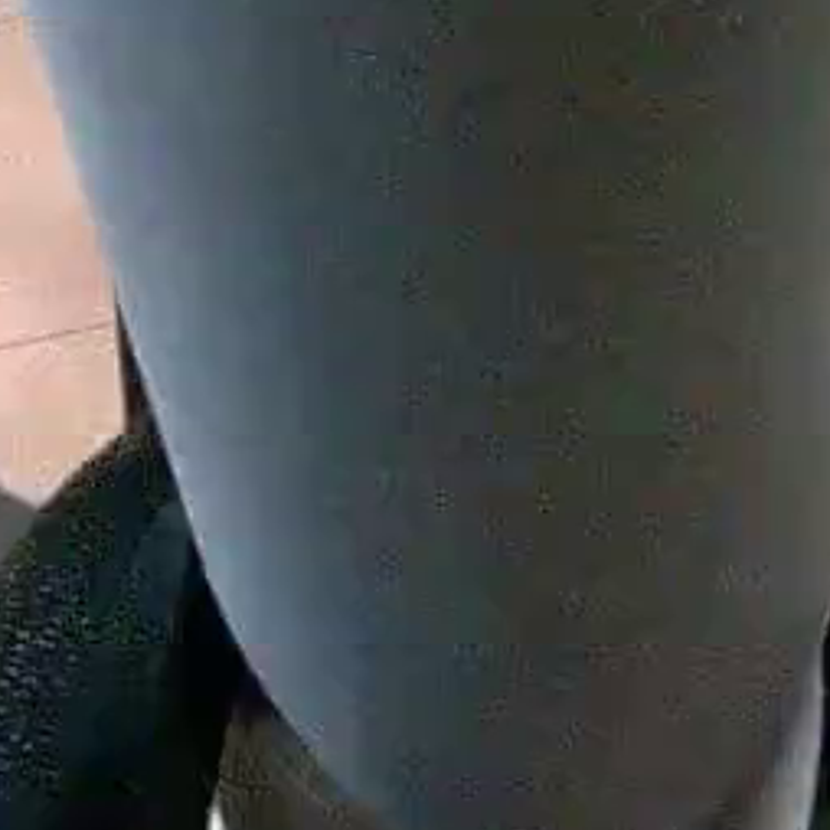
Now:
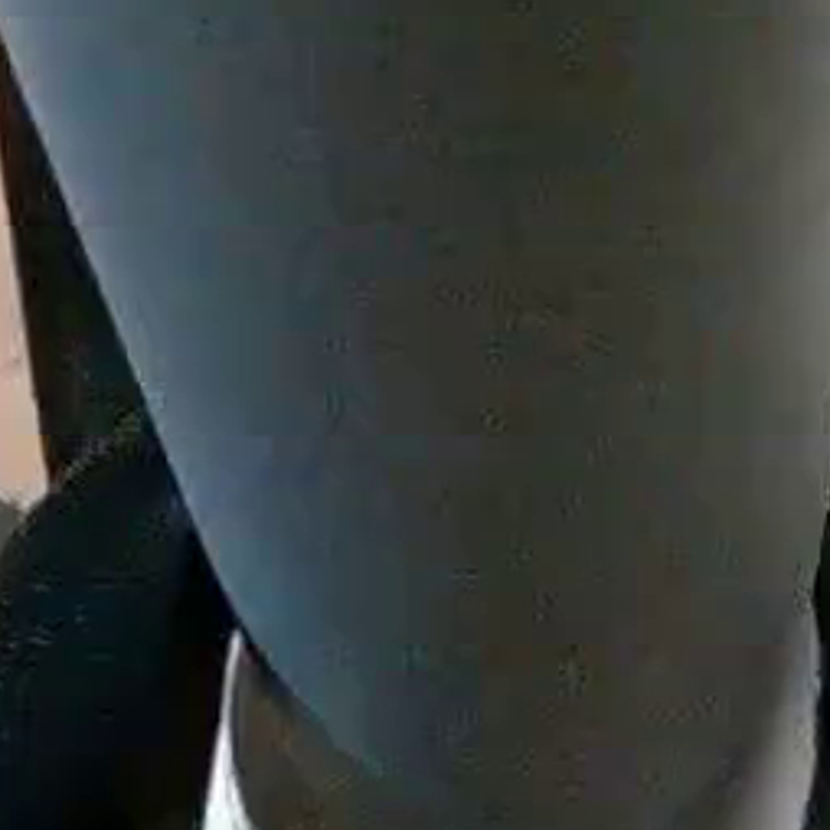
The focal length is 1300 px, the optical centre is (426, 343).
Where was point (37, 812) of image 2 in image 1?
on the gripper
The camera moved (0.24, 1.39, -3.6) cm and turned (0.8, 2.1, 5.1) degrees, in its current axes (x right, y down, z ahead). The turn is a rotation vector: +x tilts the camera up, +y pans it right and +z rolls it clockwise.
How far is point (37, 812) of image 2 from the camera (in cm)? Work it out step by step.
Same point in image 1: it moves with the camera, so can't triangulate
Depth ≈ 6.9 cm
